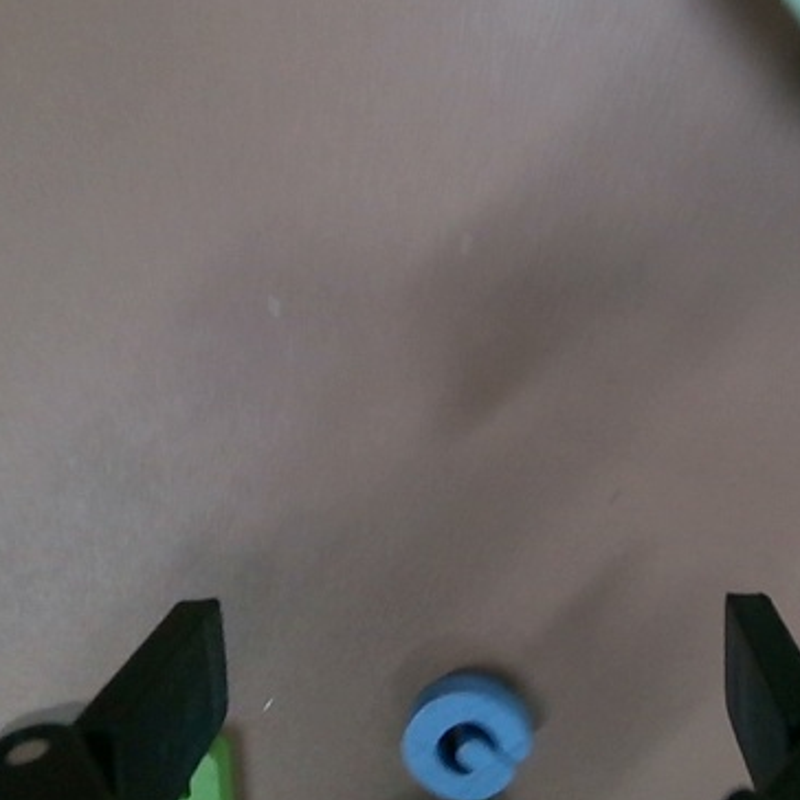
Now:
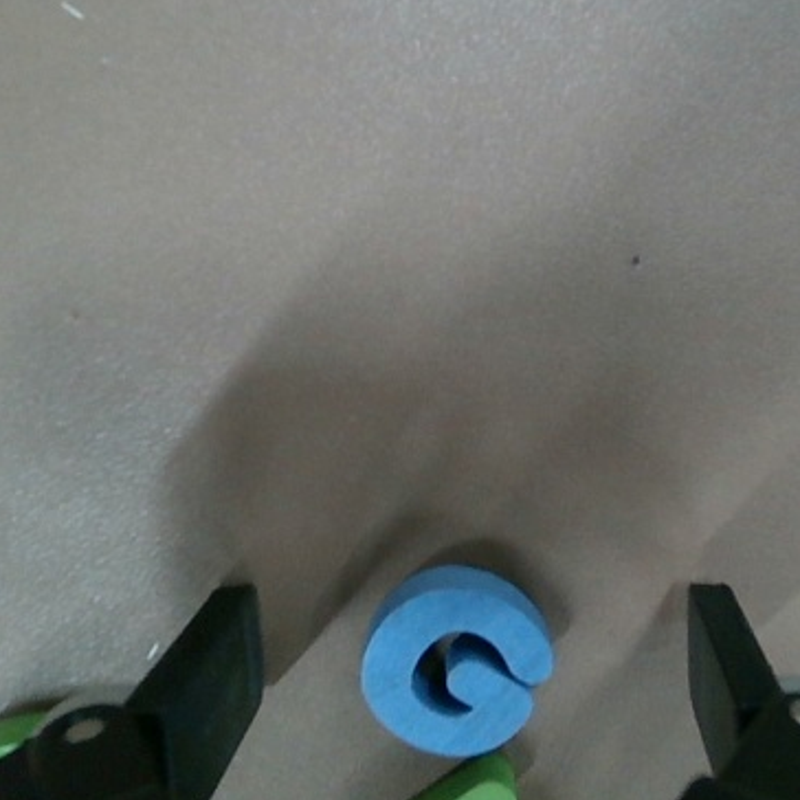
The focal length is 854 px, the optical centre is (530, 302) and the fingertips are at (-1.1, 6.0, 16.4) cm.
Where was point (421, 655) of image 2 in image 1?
[443, 734]
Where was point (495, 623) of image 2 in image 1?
[495, 718]
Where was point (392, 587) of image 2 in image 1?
[429, 684]
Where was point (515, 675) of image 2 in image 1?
[503, 754]
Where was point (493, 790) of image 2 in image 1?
out of view
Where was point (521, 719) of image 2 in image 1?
[504, 783]
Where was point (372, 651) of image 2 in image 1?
[412, 726]
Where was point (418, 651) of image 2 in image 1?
[441, 731]
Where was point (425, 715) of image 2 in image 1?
[441, 772]
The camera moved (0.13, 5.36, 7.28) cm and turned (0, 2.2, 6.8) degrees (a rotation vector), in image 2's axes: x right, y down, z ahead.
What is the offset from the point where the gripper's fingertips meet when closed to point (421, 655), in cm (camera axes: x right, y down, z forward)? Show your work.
Match in image 1: (443, 734)
Lens distortion: small
Corrected for the turn = (443, 734) rotated by (0, -2.2, -6.8) degrees = (462, 745)
Shift in y = 745 - 655 = 90 px
Pixels from centre = 745 - 302 = 443 px
Depth = (focal length * move down - pixels from centre * move ahead) / shift = (854 * 5.36 - 443 * 7.28) / 90 = (4577.44 - 3225.04) / 90 = 1352.4 / 90 = 15.0 cm
Right of the camera = (x - centre x) * depth / focal length = (421 - 530) * 15.0 / 854 = -1.9 cm
Down from the camera = (y - centre y) * depth / focal length = (655 - 302) * 15.0 / 854 = 6.2 cm
Offset = (right, down, depth) - fingertips = (-1.9, 6.2, 15.0) - (-1.1, 6.0, 16.4) = (-0.8, 0.2, -1.4) cm
Between the fingers? yes
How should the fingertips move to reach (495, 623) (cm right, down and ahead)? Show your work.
Match in image 1: (495, 718)
Lens distortion: small
Corrected for the turn = (495, 718) rotated by (0, -2.2, -6.8) degrees = (512, 722)
Shift in y = 722 - 623 = 99 px
Pixels from centre = 722 - 302 = 420 px
Depth = (focal length * move down - pixels from centre * move ahead) / shift = (854 * 5.36 - 420 * 7.28) / 99 = (4577.44 - 3057.6) / 99 = 1519.84 / 99 = 15.4 cm
Right of the camera = (x - centre x) * depth / focal length = (495 - 530) * 15.4 / 854 = -0.6 cm
Down from the camera = (y - centre y) * depth / focal length = (623 - 302) * 15.4 / 854 = 5.8 cm
Offset = (right, down, depth) - fingertips = (-0.6, 5.8, 15.4) - (-1.1, 6.0, 16.4) = (0.5, -0.2, -1.0) cm
Between the fingers? yes
